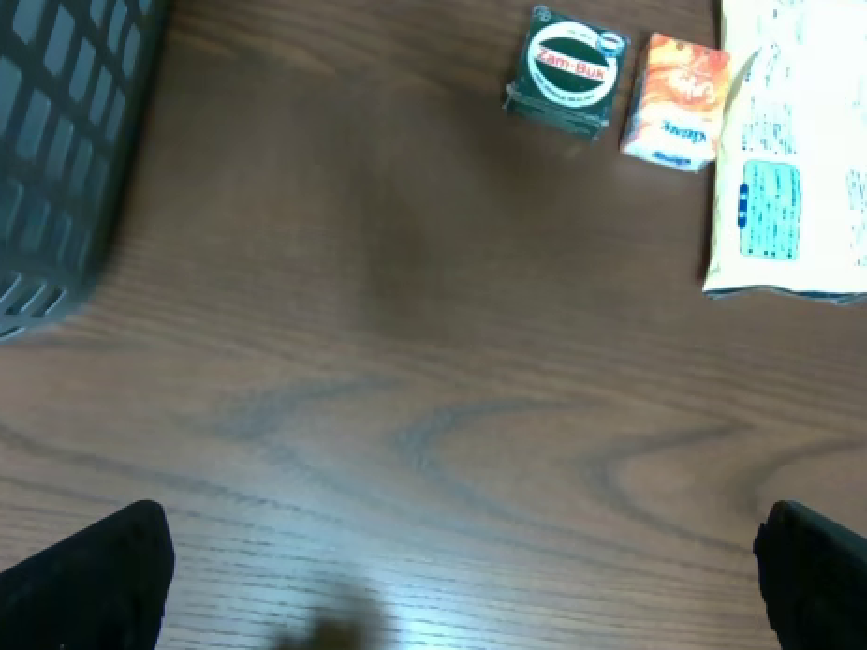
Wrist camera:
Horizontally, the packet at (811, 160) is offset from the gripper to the right.
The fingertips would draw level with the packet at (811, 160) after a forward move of 30 cm.
